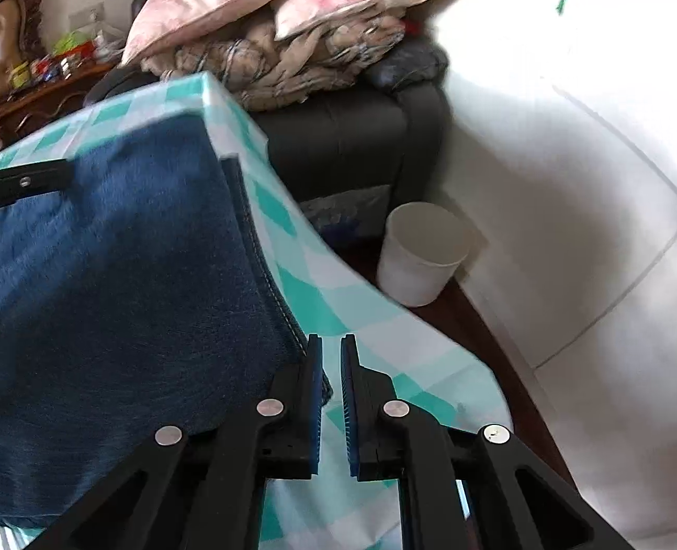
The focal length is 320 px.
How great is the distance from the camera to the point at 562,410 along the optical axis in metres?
0.633

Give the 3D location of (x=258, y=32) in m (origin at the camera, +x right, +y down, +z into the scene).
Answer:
(-0.167, -0.521, 0.536)

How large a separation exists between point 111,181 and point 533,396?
974 mm

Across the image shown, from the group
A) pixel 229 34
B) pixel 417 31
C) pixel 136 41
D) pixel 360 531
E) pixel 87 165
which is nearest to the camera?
pixel 360 531

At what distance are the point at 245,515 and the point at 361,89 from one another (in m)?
0.809

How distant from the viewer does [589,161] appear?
44.7 cm

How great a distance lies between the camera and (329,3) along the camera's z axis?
49.6 cm

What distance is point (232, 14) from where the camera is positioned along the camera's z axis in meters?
0.461

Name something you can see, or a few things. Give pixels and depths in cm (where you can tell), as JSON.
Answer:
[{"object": "black armchair", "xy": [357, 139], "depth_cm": 67.1}, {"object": "white bin", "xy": [420, 255]}, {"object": "cloth", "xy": [378, 338], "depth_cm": 20.7}, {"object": "pants", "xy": [90, 286], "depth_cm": 13.1}]

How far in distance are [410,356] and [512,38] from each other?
0.707 meters

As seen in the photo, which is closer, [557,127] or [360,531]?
[360,531]

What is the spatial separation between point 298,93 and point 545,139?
53.3cm

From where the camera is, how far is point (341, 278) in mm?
274

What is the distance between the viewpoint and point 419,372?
179 millimetres

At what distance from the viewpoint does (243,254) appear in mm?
151

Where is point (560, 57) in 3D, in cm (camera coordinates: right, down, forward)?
(43.4, -41.2, 40.2)

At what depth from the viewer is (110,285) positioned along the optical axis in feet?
0.434

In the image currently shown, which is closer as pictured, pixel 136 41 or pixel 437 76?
pixel 136 41
